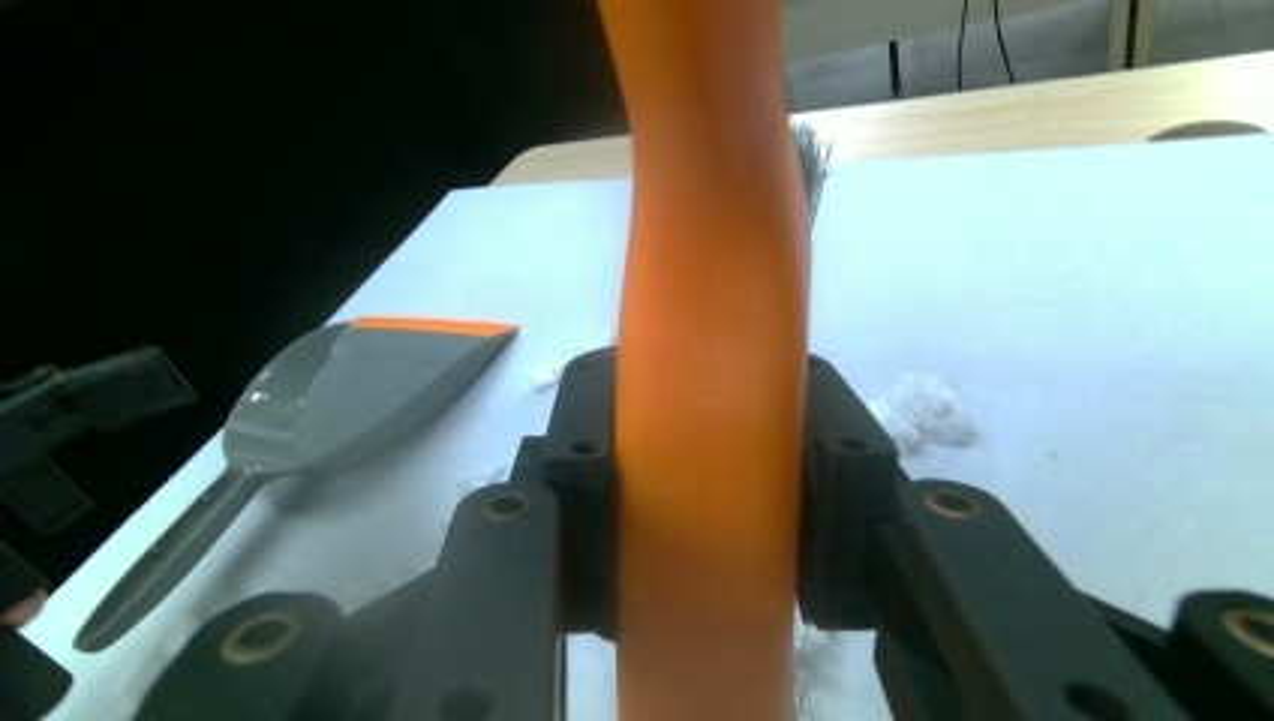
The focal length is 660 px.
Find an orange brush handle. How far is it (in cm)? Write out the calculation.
Pixel: (710, 386)
Edge pixels: (619, 362), (803, 357)
Size in the image = sqrt((803 - 619)^2 + (362 - 357)^2) = 184 px
Actual size: about 2.3 cm
Distance = focal length * actual size / size in the image = 660 * 2.3 / 184 = 8.2 cm
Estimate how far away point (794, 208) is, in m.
0.080
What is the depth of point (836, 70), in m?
1.859
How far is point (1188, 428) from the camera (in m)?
0.209
